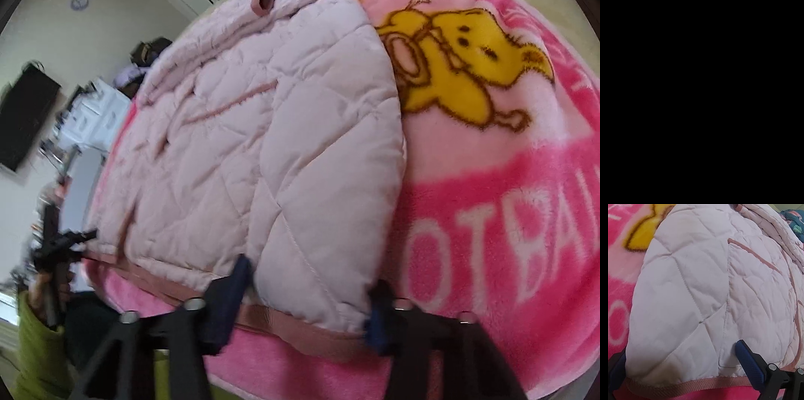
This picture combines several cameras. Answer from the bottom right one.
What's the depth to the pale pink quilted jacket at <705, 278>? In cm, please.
10.8 centimetres
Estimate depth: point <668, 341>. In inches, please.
3.0 inches
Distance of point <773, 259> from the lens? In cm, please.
20.9 centimetres
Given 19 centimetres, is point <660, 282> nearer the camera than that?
Yes
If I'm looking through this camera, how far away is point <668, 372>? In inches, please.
2.7 inches
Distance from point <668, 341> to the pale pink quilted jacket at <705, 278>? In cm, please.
6.3 centimetres
